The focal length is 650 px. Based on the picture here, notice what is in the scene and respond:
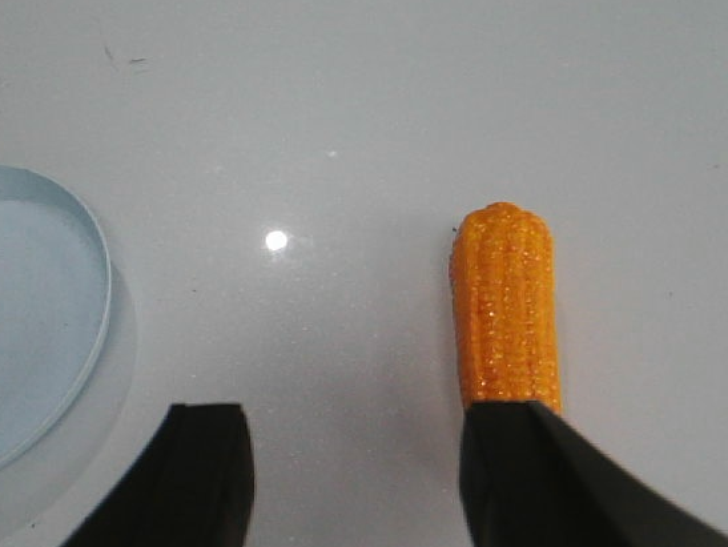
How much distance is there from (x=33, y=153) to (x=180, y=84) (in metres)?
0.098

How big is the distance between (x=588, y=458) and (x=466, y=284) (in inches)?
8.10

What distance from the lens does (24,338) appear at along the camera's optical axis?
33.4cm

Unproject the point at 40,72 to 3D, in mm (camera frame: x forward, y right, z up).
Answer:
(425, -212, 131)

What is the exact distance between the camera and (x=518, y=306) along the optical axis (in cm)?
28.6

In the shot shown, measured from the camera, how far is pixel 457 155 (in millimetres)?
376

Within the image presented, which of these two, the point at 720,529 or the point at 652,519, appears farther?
the point at 720,529

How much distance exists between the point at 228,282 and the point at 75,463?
11.3 centimetres

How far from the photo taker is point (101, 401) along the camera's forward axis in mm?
318

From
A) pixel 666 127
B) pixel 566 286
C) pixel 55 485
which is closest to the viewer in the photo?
pixel 55 485

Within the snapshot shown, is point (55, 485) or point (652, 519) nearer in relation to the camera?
point (652, 519)

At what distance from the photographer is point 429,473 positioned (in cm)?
29.5

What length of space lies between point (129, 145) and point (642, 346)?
30.4 cm

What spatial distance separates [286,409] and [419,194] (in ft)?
0.454

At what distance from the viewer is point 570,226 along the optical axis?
351 millimetres

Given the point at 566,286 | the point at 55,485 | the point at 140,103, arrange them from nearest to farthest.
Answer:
1. the point at 55,485
2. the point at 566,286
3. the point at 140,103

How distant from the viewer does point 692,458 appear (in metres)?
0.294

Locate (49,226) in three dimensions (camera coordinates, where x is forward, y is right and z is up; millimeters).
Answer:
(367, -178, 26)

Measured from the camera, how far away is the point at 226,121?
39.7 centimetres

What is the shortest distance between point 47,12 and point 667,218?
1.379 feet

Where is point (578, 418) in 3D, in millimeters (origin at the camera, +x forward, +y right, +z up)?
(304, 97, -66)

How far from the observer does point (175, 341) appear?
1.085 ft

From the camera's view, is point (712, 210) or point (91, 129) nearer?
point (712, 210)
